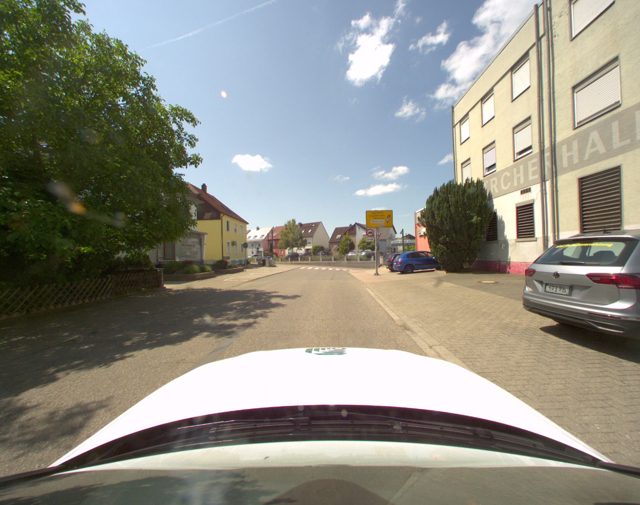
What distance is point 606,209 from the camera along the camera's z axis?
8251 millimetres

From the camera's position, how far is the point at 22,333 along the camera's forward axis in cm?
570

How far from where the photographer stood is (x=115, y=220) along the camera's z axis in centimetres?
816

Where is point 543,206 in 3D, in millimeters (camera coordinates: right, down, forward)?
(9365, -1881, 10451)

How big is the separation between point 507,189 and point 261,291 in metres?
13.1

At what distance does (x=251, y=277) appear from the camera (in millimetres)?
19249

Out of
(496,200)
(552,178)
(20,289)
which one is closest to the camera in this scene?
(20,289)

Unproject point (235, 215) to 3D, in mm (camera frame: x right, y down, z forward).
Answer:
(-14247, -6243, 42766)

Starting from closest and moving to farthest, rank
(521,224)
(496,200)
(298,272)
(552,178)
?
(552,178)
(521,224)
(496,200)
(298,272)

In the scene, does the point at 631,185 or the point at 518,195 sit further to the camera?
the point at 518,195

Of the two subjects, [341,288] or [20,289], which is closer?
[20,289]

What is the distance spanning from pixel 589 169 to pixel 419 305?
26.7 feet

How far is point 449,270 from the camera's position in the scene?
14.5 meters

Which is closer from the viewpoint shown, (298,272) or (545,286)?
(545,286)

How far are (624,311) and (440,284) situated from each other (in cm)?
770

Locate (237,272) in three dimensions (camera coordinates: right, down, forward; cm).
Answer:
(-776, 189, 2366)

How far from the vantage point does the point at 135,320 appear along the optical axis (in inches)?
267

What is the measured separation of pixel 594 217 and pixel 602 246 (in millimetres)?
7754

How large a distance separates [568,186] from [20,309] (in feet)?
60.8

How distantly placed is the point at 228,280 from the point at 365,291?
10451 mm

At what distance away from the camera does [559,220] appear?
991cm

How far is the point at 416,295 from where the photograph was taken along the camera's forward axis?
8.29 metres

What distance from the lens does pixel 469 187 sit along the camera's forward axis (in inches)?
535
